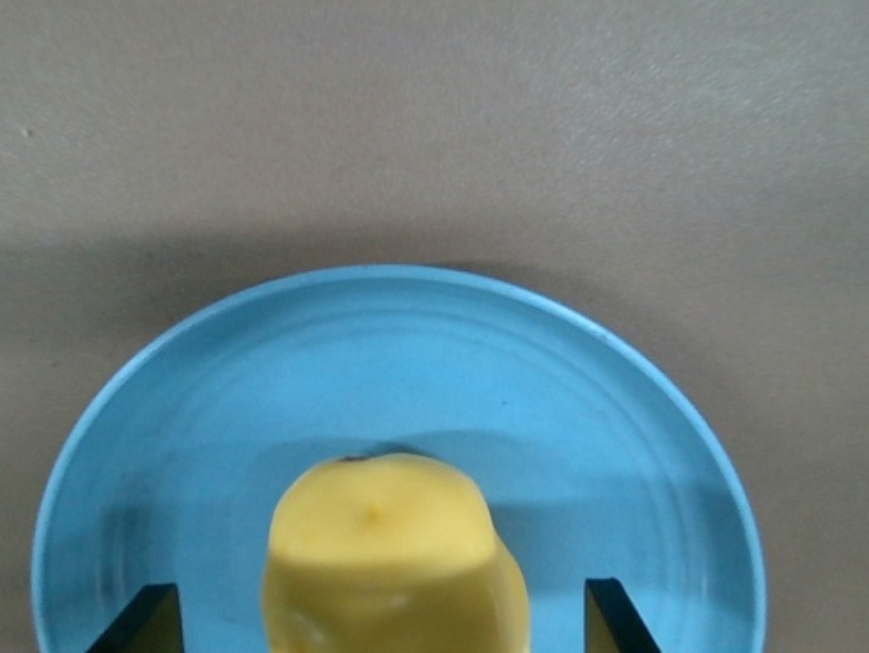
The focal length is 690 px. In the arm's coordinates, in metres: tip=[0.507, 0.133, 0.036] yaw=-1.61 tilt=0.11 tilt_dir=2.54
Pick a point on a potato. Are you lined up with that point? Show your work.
Potato: pixel (394, 605)
Going straight down, the gripper lands at: (384, 602)
Error right in the image ≈ 0.005 m
Error up in the image ≈ 0.012 m
Image right, in the arm's axes = (cos(yaw), sin(yaw)) = (cos(-1.61), sin(-1.61)) = (-0.039, -0.999)
Image up, in the arm's axes = (-sin(yaw), cos(yaw)) = (0.999, -0.039)
Move = error right × image right + error up × image up = 0.005 × (-0.039, -0.999) + 0.012 × (0.999, -0.039) = (0.012, -0.005) m
Target = tip + move = (0.507, 0.133) + (0.012, -0.005) = (0.519, 0.128) m
Length of the move = √(0.012² + (-0.005)²) = 0.013 m
Lined up (within 0.02 m)? 0.013 < 0.02, so yes
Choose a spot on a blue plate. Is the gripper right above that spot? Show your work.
Blue plate: pixel (194, 405)
Going straight down, the gripper lands at: (384, 602)
Error right in the image ≈ -0.052 m
Error up in the image ≈ 0.041 m
Image right, in the arm's axes = (cos(yaw), sin(yaw)) = (cos(-1.61), sin(-1.61)) = (-0.039, -0.999)
Image up, in the arm's axes = (-sin(yaw), cos(yaw)) = (0.999, -0.039)
Move = error right × image right + error up × image up = -0.052 × (-0.039, -0.999) + 0.041 × (0.999, -0.039) = (0.043, 0.050) m
Target = tip + move = (0.507, 0.133) + (0.043, 0.050) = (0.550, 0.183) m
Length of the move = √(0.043² + 0.050²) = 0.066 m
Lined up (within 0.02 m)? 0.066 ≥ 0.02, so no
